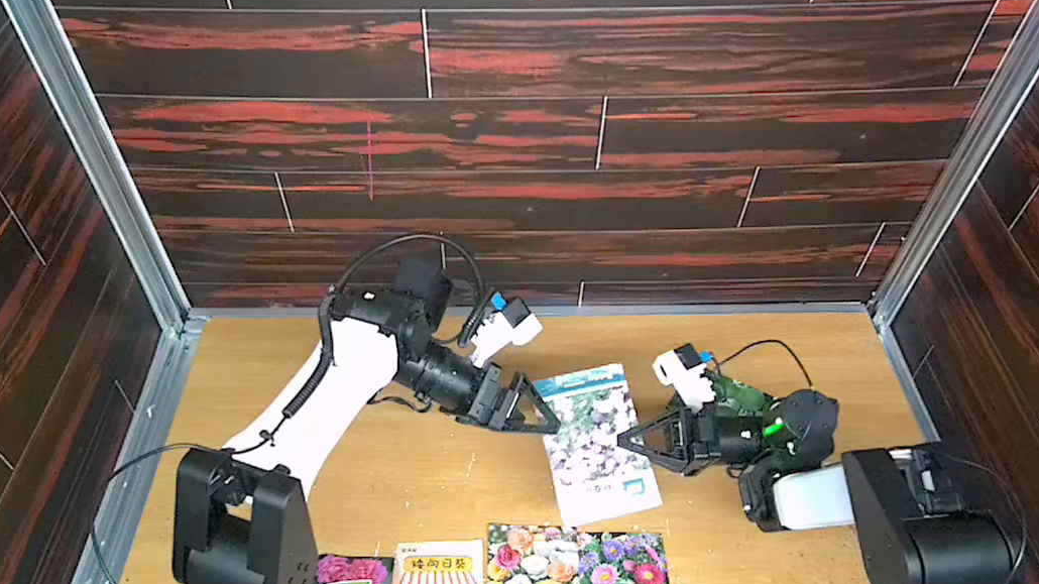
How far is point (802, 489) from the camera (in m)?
0.742
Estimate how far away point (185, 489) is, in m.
0.535
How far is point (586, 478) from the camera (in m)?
0.826
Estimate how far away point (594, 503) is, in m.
0.823
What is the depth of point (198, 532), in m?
0.545
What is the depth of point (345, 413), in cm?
61.8
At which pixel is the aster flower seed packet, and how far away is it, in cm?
(625, 576), 93.7 cm
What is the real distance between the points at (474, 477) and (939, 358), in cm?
72.7
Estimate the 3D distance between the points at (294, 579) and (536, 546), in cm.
45.2
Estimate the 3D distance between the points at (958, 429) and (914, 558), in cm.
64.3
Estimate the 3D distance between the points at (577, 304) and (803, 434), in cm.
56.6
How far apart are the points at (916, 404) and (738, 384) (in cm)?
30.1
